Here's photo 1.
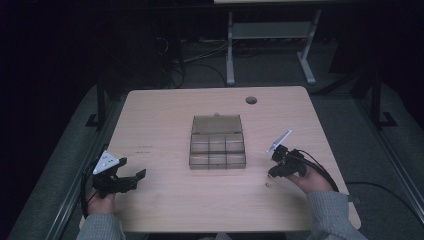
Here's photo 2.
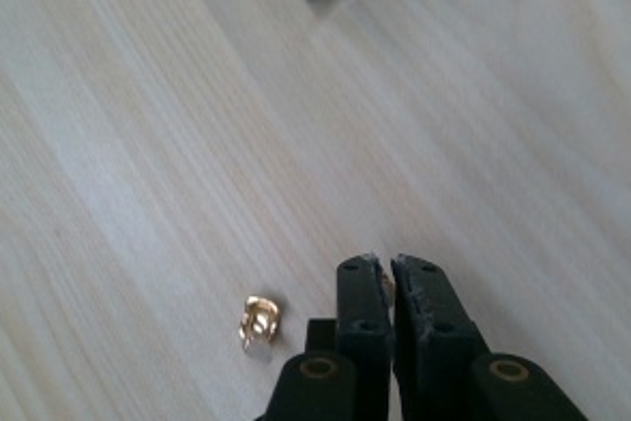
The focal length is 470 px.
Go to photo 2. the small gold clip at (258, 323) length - 0.016 m
